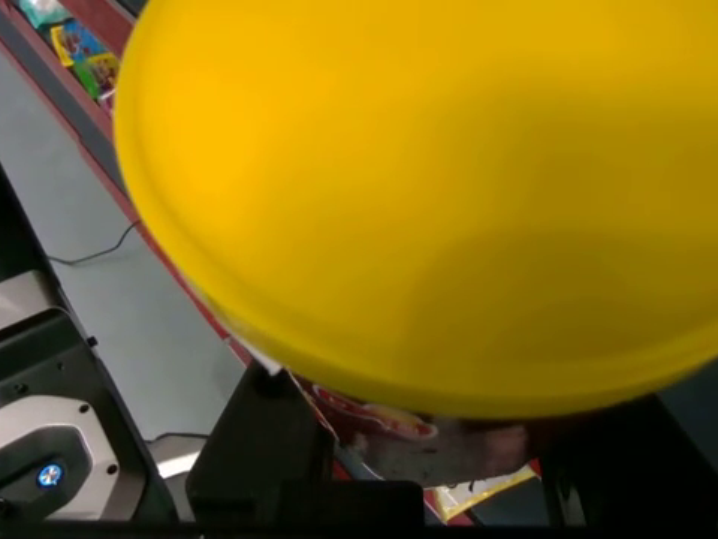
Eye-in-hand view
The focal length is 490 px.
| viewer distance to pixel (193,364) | 1.22 meters |
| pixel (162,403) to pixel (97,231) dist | 0.56 meters |
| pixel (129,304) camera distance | 1.32 meters |
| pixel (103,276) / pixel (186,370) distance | 0.38 meters |
